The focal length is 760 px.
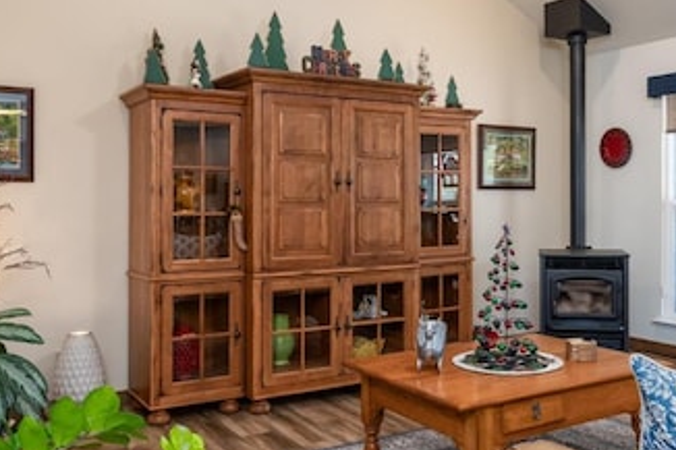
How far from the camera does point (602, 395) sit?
2.82 metres

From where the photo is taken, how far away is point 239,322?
4.20 metres

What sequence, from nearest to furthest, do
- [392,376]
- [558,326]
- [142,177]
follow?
[392,376] < [142,177] < [558,326]

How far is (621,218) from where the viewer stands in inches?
222

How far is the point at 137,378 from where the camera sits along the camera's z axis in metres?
4.23

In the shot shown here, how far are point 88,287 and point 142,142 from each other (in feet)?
2.78

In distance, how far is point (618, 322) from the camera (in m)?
4.99

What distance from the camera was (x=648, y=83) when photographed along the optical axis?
532 centimetres

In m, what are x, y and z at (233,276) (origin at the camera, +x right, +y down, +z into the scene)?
(-0.55, 0.27, 4.16)

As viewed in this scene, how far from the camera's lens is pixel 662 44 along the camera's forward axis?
5.24 meters

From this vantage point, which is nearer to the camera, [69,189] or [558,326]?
[69,189]

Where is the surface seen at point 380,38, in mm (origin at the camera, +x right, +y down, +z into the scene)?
(293, -1266, 5116)

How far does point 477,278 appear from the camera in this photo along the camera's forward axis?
18.0 feet

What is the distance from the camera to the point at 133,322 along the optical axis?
428 cm

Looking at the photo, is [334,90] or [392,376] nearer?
[392,376]

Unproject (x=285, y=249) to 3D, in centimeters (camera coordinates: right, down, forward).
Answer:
(-28, 13, 420)

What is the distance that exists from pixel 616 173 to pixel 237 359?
3.22 m

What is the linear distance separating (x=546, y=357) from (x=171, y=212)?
2029 millimetres

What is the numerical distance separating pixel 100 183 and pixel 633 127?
3722mm

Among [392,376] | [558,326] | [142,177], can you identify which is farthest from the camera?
[558,326]

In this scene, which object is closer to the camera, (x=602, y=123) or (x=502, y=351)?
(x=502, y=351)

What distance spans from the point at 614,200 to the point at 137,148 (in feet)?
11.6

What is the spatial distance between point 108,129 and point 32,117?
0.39 meters
